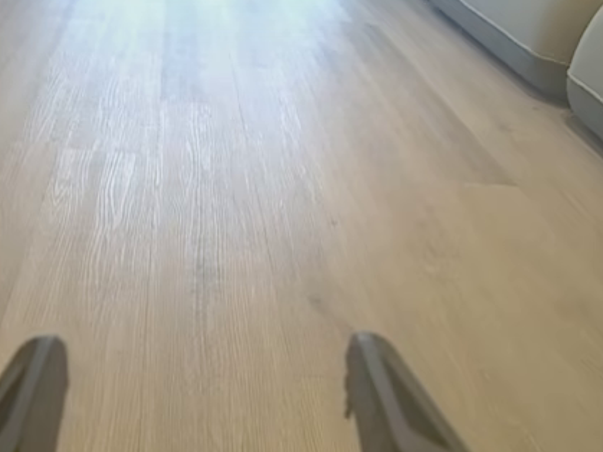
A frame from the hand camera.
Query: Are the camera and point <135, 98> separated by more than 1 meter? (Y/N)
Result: Y
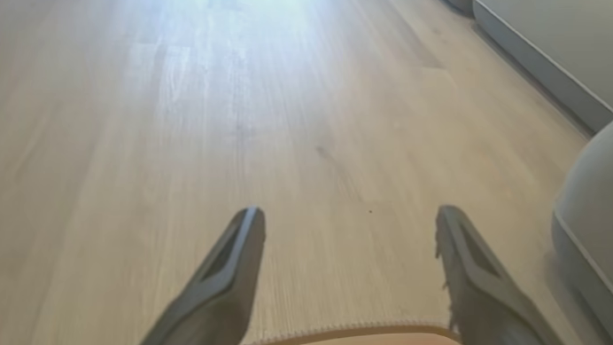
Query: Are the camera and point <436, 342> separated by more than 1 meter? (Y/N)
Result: N
